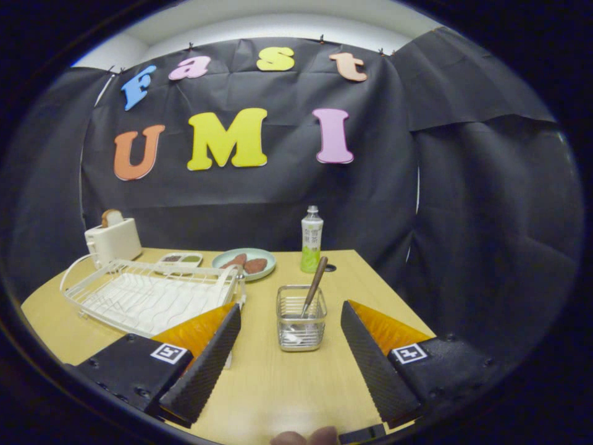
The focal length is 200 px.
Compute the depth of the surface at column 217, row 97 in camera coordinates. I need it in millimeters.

663 millimeters

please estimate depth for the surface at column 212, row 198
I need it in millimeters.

770 millimeters

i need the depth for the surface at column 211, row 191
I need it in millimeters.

764 millimeters

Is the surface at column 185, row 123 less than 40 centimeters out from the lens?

No

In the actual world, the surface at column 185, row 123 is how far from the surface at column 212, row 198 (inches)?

17.0 inches

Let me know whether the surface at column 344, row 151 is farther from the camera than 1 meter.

No

